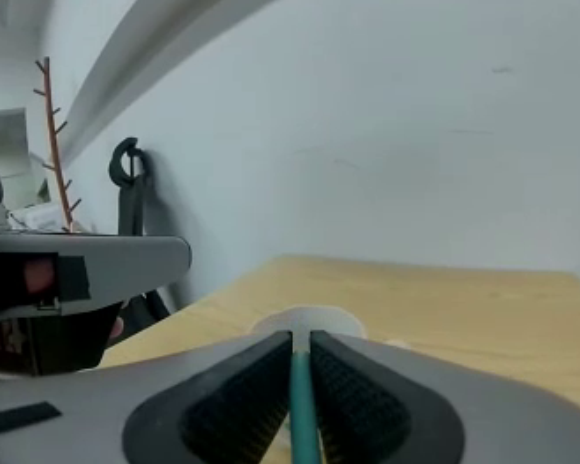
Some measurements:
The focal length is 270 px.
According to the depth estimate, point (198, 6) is 60.8 cm from the camera.
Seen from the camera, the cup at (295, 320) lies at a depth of 33.9 cm.
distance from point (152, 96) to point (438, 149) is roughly 99.1 cm
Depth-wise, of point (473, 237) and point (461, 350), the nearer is point (461, 350).
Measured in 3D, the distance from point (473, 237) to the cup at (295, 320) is 33.1 cm.
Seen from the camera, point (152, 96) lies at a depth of 87.8 cm.
